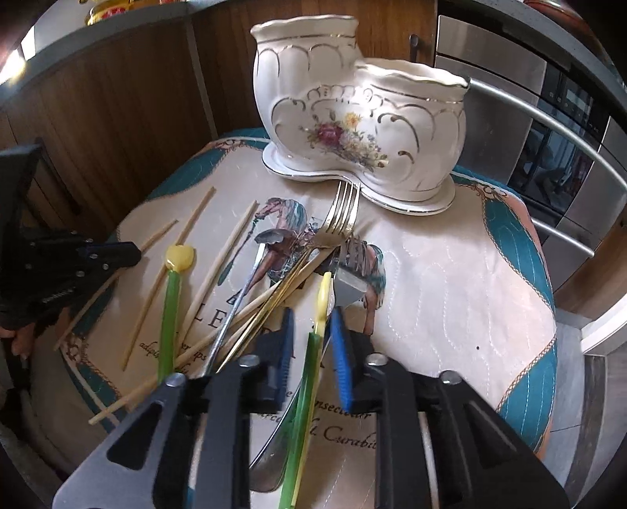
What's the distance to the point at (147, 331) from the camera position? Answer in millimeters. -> 141 millimetres
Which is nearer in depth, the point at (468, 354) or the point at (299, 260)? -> The point at (468, 354)
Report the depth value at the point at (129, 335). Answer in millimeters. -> 137 millimetres
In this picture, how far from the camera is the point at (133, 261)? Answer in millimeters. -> 173 millimetres
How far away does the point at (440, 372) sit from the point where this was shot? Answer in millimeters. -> 114 millimetres
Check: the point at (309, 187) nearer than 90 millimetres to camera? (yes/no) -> No
